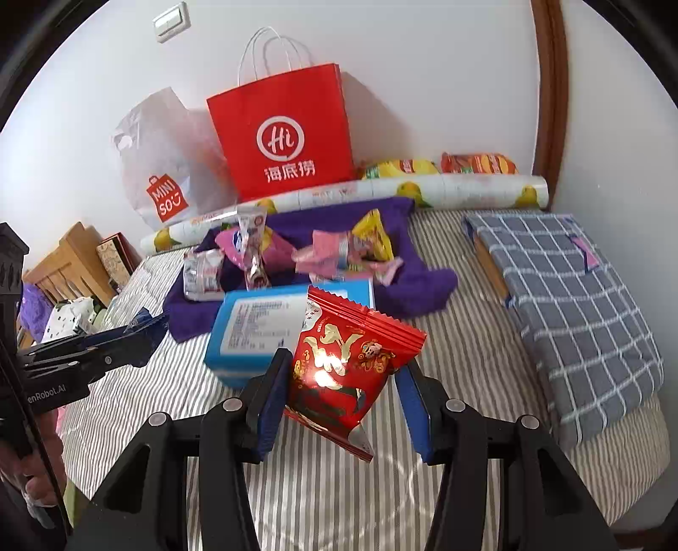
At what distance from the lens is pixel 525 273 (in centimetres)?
25.0

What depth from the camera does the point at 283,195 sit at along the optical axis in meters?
0.423

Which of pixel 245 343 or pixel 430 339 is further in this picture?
pixel 430 339

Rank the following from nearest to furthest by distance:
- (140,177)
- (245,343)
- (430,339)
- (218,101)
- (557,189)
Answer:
1. (245,343)
2. (430,339)
3. (218,101)
4. (140,177)
5. (557,189)

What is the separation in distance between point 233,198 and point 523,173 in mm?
699

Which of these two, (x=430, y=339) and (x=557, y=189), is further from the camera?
(x=557, y=189)

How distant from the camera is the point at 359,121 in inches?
18.08

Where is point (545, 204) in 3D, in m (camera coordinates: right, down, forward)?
(0.406, -0.170, 0.392)

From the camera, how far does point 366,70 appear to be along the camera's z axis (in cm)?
37.5

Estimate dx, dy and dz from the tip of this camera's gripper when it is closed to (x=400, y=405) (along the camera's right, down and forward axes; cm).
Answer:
(4.9, 6.7, 8.3)

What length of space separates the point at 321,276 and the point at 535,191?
43.9 cm

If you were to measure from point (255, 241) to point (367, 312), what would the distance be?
23.5 centimetres

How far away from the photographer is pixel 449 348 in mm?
244

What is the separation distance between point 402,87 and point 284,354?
53.9cm

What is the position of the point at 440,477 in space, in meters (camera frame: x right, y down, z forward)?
(0.077, 0.152, 0.158)

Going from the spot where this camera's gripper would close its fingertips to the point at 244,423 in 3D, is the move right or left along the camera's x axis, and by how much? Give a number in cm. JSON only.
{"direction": "left", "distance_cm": 3.4}

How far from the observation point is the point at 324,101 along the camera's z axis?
1.112 ft

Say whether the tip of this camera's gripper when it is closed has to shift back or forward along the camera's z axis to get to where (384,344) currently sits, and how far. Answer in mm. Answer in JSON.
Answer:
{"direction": "back", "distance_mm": 26}

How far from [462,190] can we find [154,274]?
616 millimetres

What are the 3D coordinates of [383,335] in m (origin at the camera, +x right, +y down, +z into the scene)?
(0.016, 0.019, 0.103)

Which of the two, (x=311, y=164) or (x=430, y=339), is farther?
(x=311, y=164)

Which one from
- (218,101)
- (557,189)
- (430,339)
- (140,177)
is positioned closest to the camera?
(430,339)

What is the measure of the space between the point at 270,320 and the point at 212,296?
15.9cm

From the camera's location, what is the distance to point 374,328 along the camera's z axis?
10.5 centimetres

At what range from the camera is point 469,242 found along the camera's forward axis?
0.364 metres

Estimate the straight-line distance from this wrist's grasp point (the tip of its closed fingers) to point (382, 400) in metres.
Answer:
0.115

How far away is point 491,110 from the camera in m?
0.407
